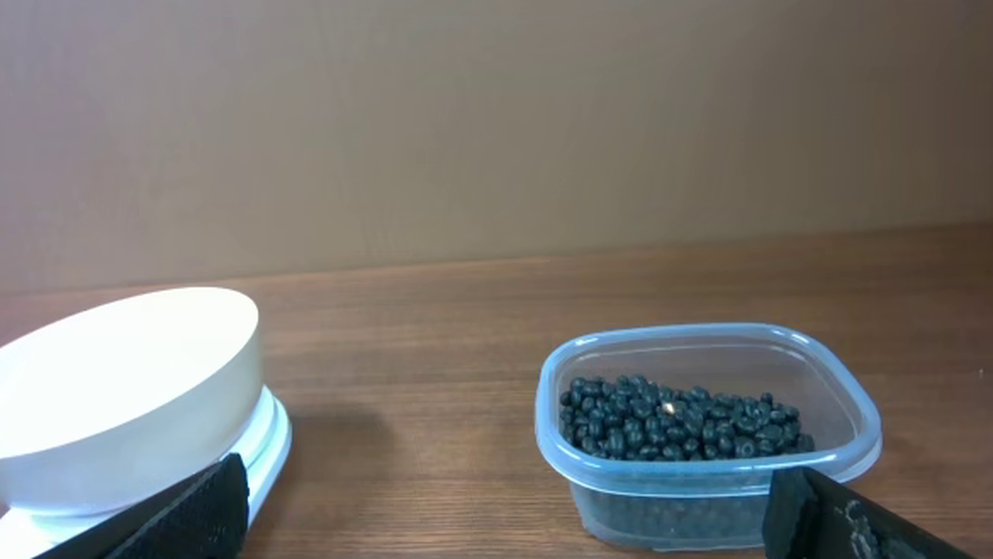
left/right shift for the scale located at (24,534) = left 28 cm
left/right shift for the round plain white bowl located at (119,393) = left 27 cm
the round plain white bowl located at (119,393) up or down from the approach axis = down
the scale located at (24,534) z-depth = 31 cm
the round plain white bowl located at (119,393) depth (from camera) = 37 cm
